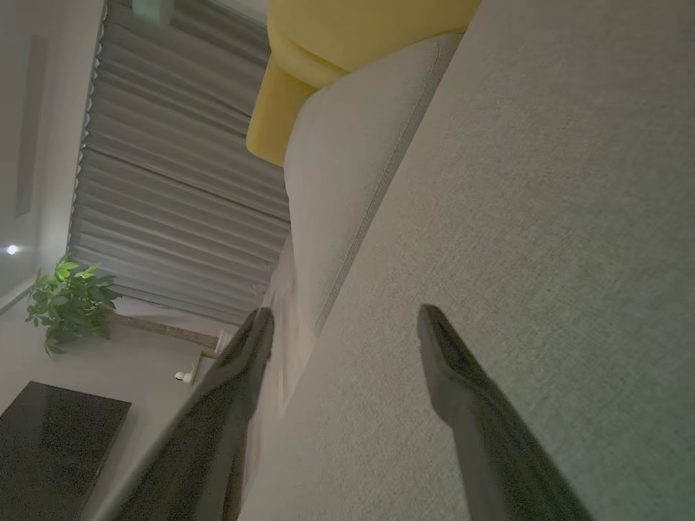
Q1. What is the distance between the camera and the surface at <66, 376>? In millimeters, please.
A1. 2639mm

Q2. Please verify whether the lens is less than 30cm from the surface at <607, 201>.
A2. Yes

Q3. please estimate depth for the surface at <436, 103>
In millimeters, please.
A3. 383mm

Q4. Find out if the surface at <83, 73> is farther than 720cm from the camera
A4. No

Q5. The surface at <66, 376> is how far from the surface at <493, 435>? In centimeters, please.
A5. 351.3cm

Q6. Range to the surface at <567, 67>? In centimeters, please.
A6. 19.5cm

